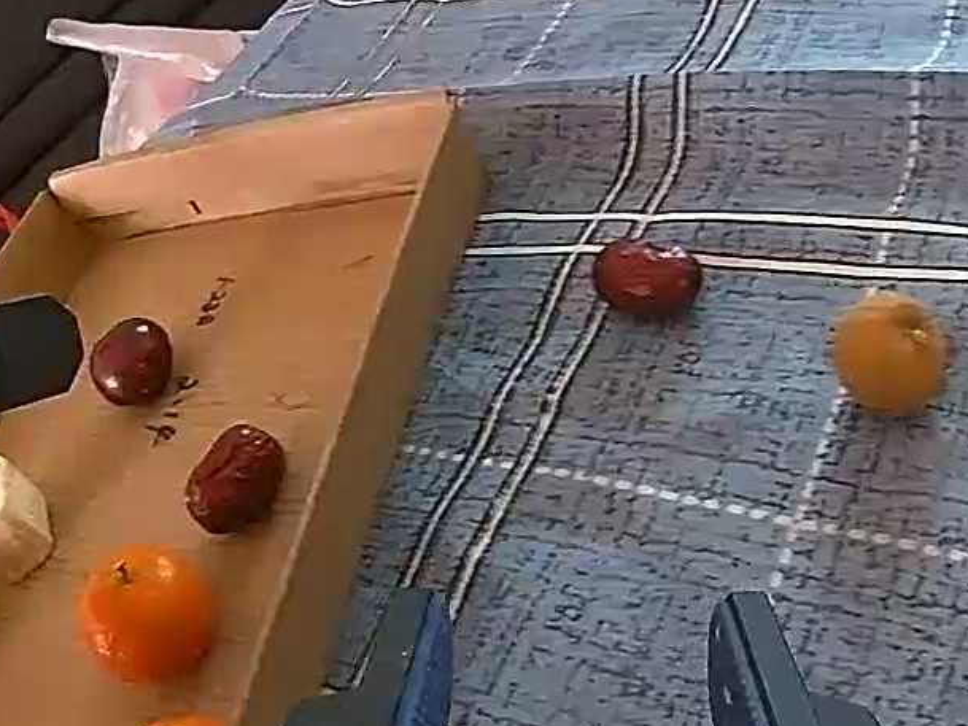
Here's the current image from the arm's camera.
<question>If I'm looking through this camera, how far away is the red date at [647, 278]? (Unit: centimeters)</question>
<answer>I'd say 24.6 cm.</answer>
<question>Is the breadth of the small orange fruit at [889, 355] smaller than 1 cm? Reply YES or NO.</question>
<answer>NO</answer>
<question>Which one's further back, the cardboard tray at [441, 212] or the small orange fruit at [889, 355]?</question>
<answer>The cardboard tray is deeper.</answer>
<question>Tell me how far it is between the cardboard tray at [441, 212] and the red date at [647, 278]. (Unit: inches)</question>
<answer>About 2.7 in.</answer>
